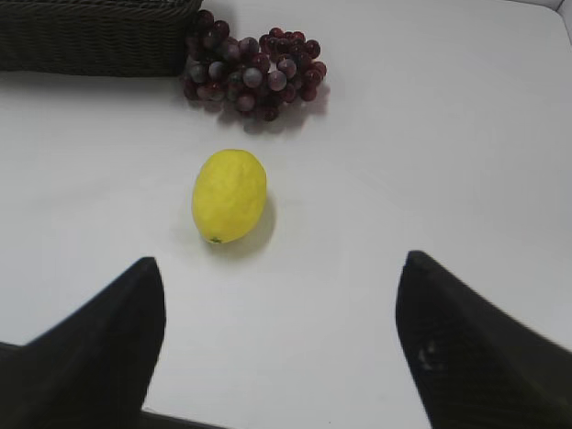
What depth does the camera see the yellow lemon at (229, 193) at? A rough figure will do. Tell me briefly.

33 cm from the camera.

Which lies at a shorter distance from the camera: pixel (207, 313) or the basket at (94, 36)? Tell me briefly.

Pixel (207, 313), by the look of it.

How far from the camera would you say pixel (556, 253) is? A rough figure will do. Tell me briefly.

Around 39 cm.

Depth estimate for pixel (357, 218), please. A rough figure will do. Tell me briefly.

Roughly 40 cm from the viewpoint.

